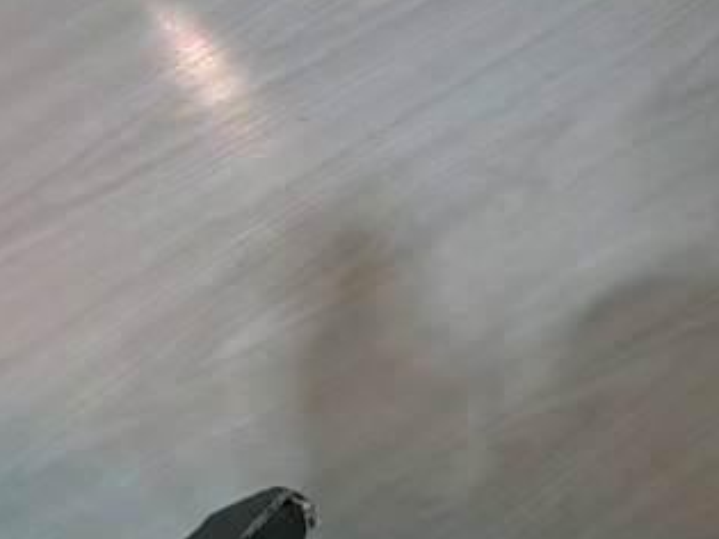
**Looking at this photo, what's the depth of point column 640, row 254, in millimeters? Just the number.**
484

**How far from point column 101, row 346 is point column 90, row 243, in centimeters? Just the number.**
6.0

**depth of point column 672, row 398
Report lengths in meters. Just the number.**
0.459

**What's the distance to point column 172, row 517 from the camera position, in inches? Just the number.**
19.7

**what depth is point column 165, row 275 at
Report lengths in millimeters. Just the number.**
541

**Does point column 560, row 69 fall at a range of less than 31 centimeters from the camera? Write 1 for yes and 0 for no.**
0

